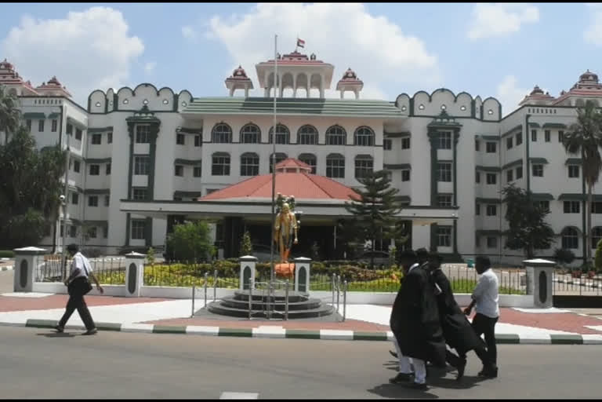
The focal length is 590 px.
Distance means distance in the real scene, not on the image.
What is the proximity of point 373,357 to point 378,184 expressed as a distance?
69.3 ft

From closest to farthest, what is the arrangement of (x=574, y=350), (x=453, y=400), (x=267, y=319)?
1. (x=453, y=400)
2. (x=574, y=350)
3. (x=267, y=319)

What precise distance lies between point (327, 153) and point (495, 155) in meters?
15.4

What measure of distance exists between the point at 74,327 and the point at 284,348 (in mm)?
4540

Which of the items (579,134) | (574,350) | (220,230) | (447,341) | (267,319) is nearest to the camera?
(447,341)

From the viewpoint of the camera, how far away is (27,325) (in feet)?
39.3

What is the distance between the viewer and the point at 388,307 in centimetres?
1703

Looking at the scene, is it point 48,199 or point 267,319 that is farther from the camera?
point 48,199

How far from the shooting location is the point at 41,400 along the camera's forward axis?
19.6ft

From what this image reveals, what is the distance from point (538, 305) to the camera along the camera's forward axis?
17453 mm

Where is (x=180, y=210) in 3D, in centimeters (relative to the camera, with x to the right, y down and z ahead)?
(-682, 51, 3319)

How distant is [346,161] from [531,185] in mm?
15100

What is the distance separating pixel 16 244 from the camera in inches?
1704

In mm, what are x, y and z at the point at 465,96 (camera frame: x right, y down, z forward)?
(14575, -9218, 51938)

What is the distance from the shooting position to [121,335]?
1111cm

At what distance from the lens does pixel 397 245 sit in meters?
38.7

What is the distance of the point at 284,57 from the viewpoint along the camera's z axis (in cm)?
5262

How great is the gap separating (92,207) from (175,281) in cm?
3577

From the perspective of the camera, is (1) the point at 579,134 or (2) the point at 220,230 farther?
(2) the point at 220,230

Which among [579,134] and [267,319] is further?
[579,134]

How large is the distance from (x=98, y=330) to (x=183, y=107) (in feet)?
138

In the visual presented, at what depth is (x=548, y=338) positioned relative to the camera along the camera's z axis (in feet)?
38.5

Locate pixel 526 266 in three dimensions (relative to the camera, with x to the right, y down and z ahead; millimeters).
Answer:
(6968, 2024, 18094)
